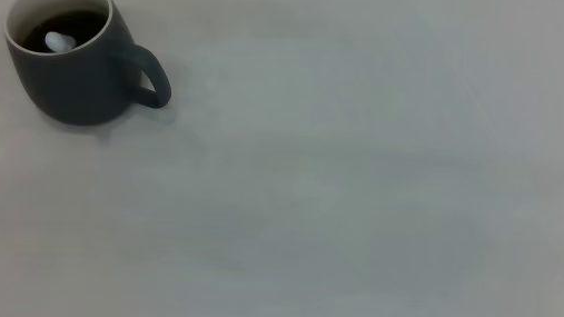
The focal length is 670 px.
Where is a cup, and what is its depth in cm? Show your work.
Pixel: (82, 86)
Opposite edges: (31, 97), (126, 25)
Size in pixels = sqrt((126 - 31)**2 + (97 - 25)**2) = 119 px
Physical size ~ 9.5 cm
Depth = focal length * physical size / size in pixels = 670 * 9.5 / 119 = 53.5 cm
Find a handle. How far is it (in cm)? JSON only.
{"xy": [135, 53], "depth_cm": 52.4}
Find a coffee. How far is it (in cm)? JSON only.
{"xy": [82, 26], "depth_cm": 54.5}
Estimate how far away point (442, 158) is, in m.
0.552
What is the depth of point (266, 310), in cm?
48.6
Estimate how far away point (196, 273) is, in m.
0.500
